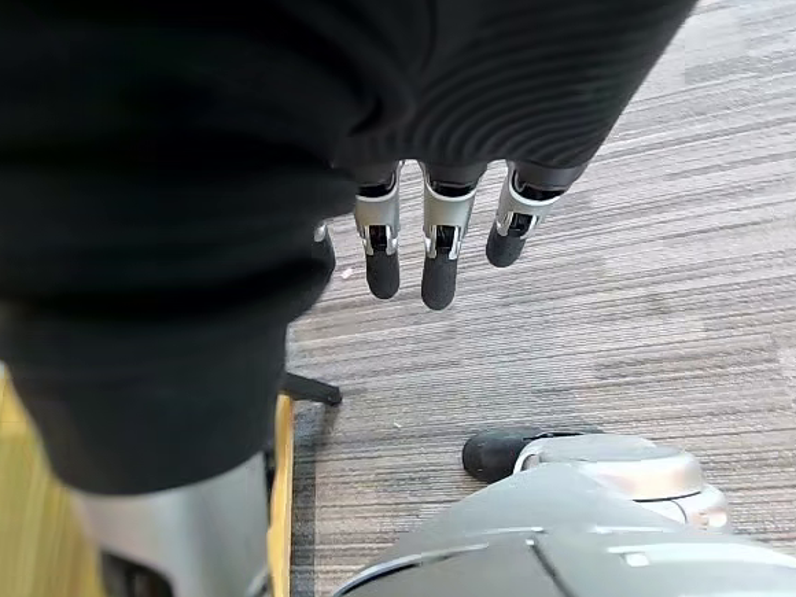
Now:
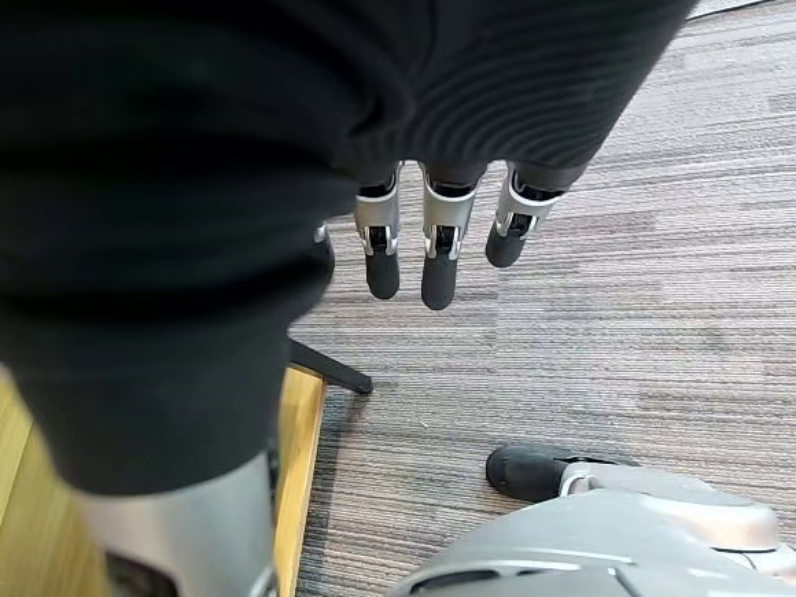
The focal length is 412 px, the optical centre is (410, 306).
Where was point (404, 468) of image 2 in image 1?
[383, 472]
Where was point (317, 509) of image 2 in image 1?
[301, 528]
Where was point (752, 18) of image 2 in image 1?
out of view
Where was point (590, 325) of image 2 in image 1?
[543, 307]
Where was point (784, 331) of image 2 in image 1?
[718, 288]
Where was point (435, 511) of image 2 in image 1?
[419, 508]
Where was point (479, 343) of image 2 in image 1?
[441, 338]
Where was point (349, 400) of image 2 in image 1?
[320, 412]
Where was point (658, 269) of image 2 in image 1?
[598, 245]
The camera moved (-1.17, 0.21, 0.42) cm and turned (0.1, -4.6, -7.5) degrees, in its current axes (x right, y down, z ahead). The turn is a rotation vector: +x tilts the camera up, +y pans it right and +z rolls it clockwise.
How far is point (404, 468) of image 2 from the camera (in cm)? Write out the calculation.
In image 1: (383, 472)
Lens distortion: small
Without the rotation = (383, 472) rotated by (-0.1, 4.6, 7.5) degrees = (395, 469)
Parallax in x = 395 - 404 = -9 px, too small to triangulate
Depth by eye ≈ 54.7 cm
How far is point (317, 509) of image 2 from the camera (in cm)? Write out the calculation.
In image 1: (301, 528)
Lens distortion: small
Without the rotation = (301, 528) rotated by (-0.1, 4.6, 7.5) degrees = (308, 511)
Parallax in x = 308 - 317 = -9 px, too small to triangulate
Depth by eye ≈ 56.6 cm
